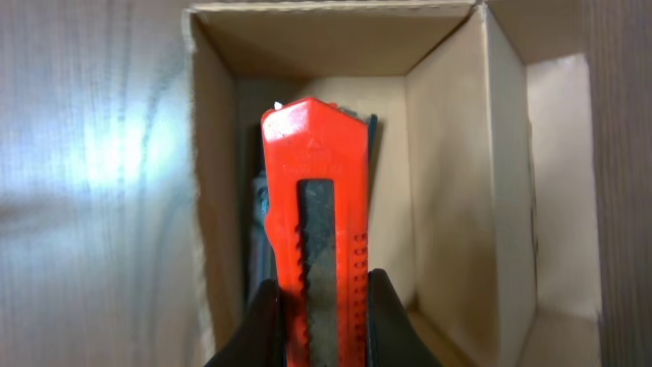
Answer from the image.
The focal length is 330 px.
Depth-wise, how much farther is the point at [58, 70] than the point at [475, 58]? ~68 mm
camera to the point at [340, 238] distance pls ~76 mm
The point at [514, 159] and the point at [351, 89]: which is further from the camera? the point at [351, 89]
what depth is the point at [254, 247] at ~241 mm
